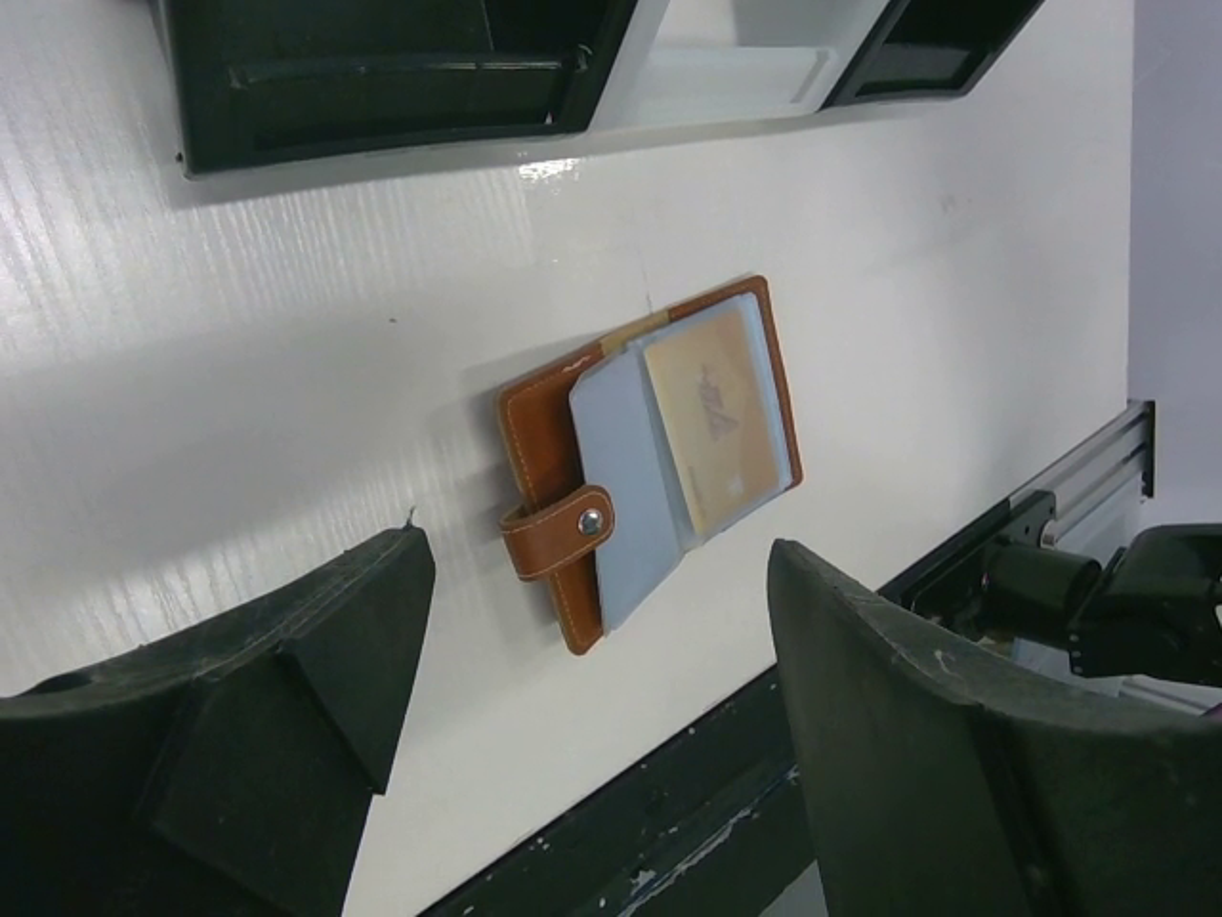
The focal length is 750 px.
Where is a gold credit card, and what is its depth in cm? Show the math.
Position in the image: (701, 371)
Endpoints: (688, 319), (742, 509)
Size in pixels = sqrt((742 - 688)^2 + (509 - 319)^2) = 198 px
True size ≈ 8.8 cm
Distance = focal length * true size / size in pixels = 750 * 8.8 / 198 = 33.3 cm
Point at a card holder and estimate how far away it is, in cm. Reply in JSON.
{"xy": [562, 520], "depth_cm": 24.1}
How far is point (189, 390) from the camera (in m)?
0.207
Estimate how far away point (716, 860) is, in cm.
37.1
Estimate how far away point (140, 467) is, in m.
0.203
